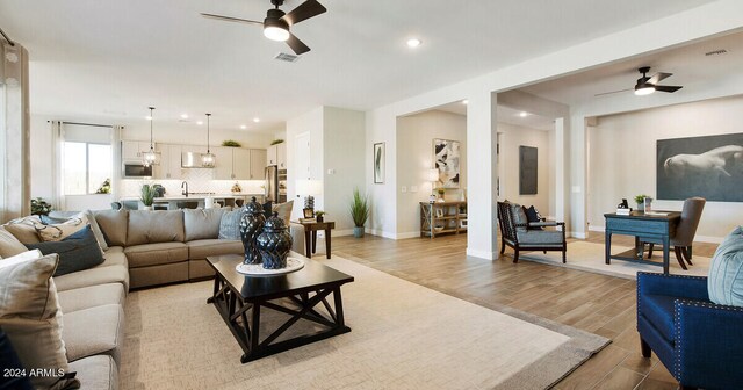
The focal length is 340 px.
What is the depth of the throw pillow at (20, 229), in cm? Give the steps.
Opposite edges: (3, 225), (42, 225)
Physical span ≈ 33.4 cm
Span in the image = 42 − 3 = 39 px
Distance = focal length × physical span ÷ span in the image = 340 × 33.4 ÷ 39 = 291.2 cm
